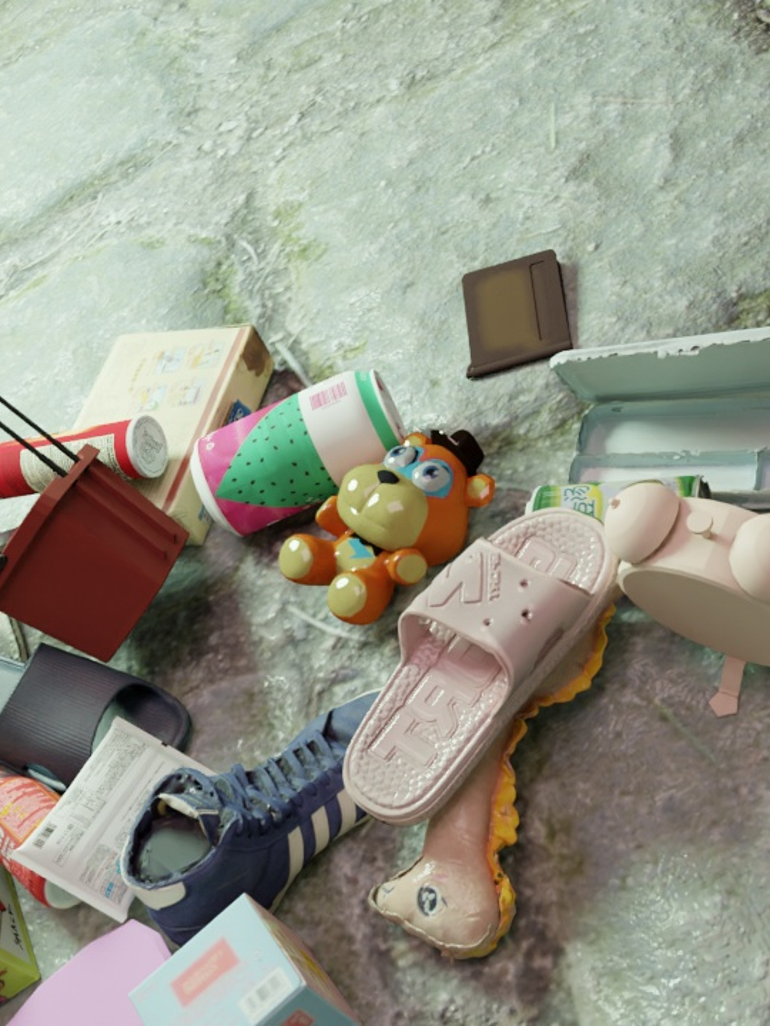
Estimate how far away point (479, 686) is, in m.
0.79
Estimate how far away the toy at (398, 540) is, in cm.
98.6
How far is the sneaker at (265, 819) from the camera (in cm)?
86.5
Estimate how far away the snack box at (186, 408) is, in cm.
116.7
